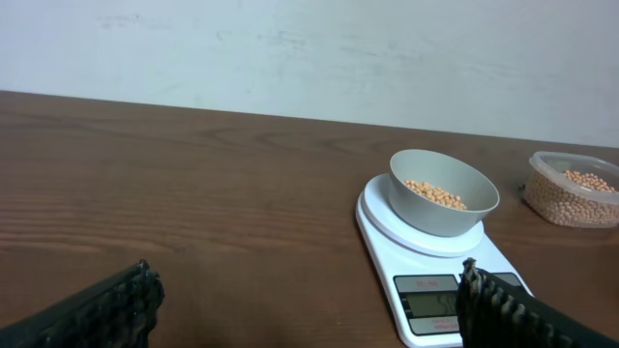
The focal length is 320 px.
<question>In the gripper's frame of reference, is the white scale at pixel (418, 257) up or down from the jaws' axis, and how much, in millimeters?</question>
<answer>142 down</answer>
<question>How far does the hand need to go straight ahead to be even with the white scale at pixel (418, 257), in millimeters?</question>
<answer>176</answer>
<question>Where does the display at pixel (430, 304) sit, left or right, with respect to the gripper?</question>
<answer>right</answer>
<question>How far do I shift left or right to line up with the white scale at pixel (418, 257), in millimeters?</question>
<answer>107 to the right</answer>
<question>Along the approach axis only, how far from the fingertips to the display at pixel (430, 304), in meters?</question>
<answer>0.127</answer>
